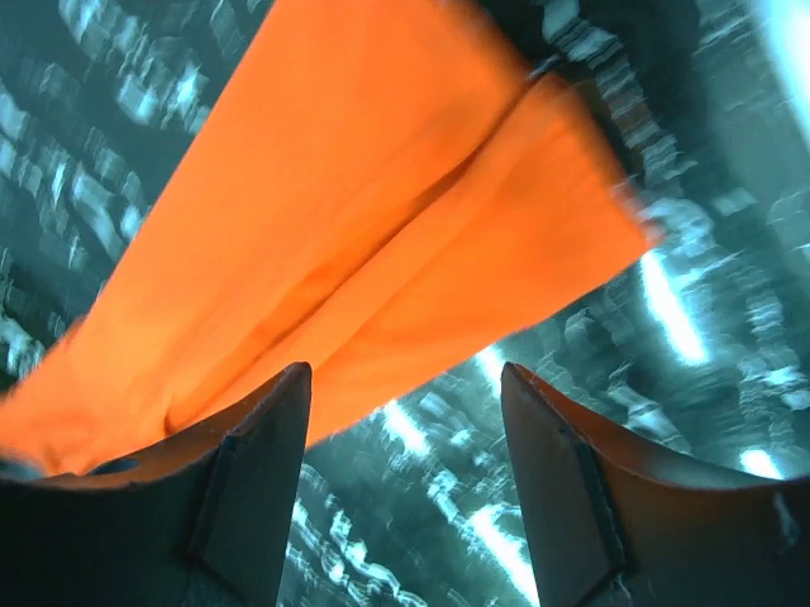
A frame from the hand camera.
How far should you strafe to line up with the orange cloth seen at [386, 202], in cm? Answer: Left: 1.0 centimetres.
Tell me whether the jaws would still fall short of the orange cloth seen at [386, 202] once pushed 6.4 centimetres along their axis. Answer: Yes.
